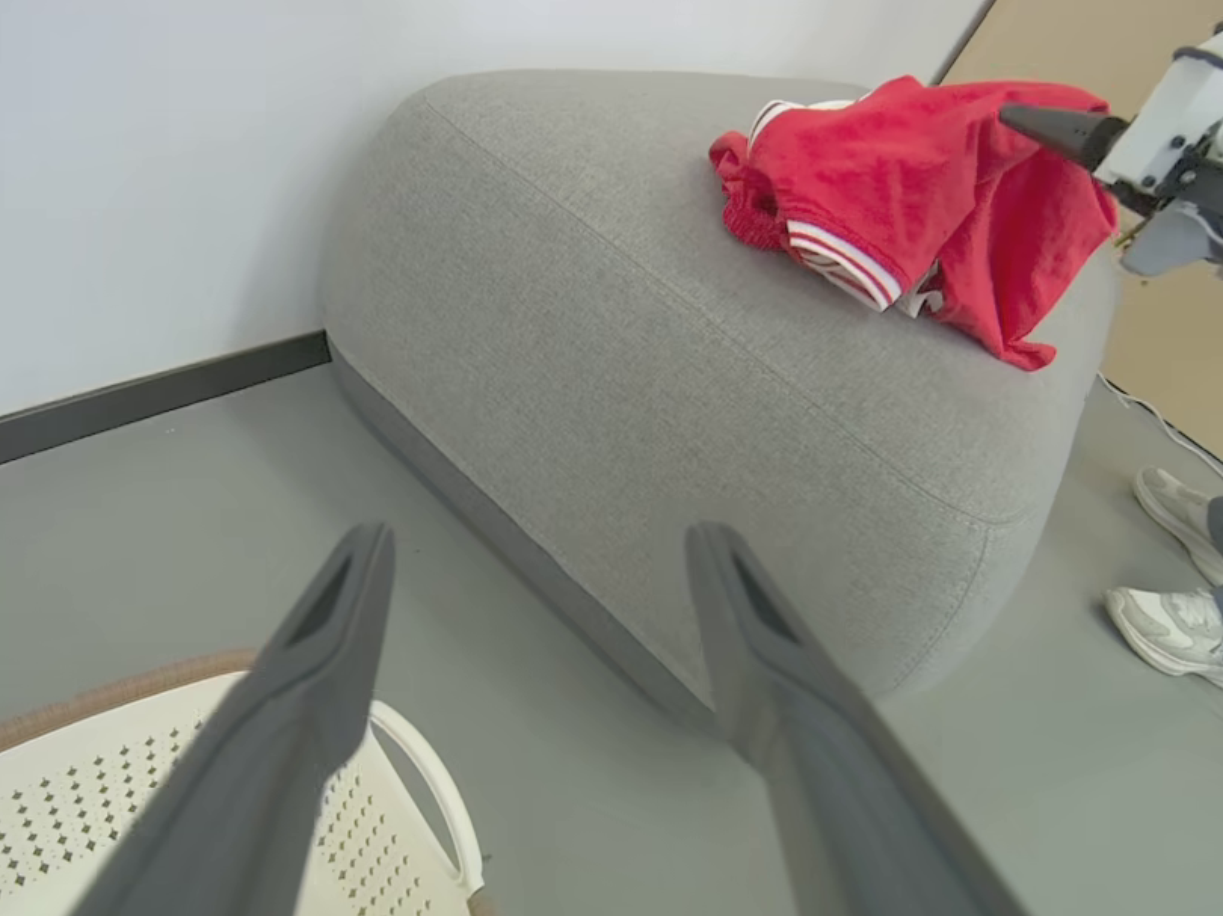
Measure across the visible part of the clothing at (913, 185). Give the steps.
Actual size ≈ 12.7 cm
Endpoints: (865, 302), (954, 86)
Size in the image = √((954 - 865)² + (302 - 86)²) = 234 px
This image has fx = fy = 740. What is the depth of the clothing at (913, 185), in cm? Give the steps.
Depth = focal length · actual size / size in the image = 740 · 12.7 / 234 = 40.2 cm
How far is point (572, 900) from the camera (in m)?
0.489
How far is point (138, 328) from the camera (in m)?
0.586
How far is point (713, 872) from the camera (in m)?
0.529
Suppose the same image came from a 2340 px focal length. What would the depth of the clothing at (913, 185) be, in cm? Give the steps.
Depth = focal length · actual size / size in the image = 2340 · 12.7 / 234 = 127.0 cm
